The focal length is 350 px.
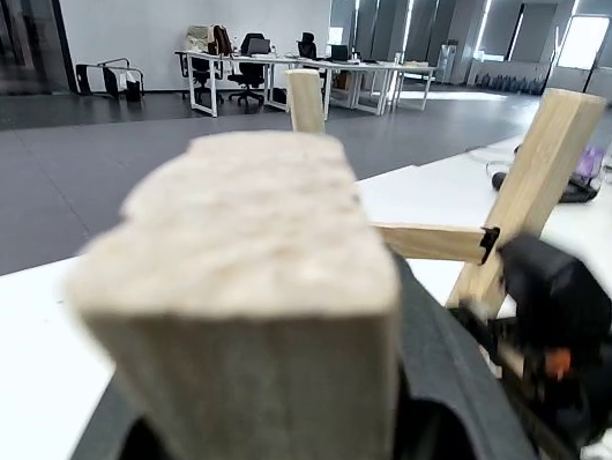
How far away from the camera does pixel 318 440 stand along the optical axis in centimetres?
5.4

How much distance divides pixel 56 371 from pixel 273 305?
335 mm

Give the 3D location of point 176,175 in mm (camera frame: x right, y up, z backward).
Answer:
(-23, 10, -64)

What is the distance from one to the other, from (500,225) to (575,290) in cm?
7.8

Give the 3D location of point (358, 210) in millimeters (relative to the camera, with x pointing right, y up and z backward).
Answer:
(9, 3, -59)

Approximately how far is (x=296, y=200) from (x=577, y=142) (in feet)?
0.79

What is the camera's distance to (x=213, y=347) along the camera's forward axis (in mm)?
46

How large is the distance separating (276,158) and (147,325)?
0.04 meters

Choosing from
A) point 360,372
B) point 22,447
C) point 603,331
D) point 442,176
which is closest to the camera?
point 360,372

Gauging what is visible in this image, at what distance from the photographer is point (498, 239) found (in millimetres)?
240

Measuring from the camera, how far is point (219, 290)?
0.04 meters

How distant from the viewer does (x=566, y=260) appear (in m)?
0.18

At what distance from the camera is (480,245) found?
0.24m

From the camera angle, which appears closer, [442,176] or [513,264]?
[513,264]

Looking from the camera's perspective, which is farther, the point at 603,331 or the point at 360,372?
the point at 603,331

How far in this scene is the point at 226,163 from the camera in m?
0.07

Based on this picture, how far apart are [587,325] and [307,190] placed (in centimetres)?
19.1

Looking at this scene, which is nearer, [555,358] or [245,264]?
[245,264]

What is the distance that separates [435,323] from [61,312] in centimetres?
39.0

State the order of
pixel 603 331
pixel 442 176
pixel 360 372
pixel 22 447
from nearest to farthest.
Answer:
pixel 360 372 → pixel 603 331 → pixel 22 447 → pixel 442 176

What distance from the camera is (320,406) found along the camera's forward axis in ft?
0.17

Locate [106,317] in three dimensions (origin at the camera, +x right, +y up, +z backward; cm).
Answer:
(-2.4, -1.1, -4.4)

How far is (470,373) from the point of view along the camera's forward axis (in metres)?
0.06
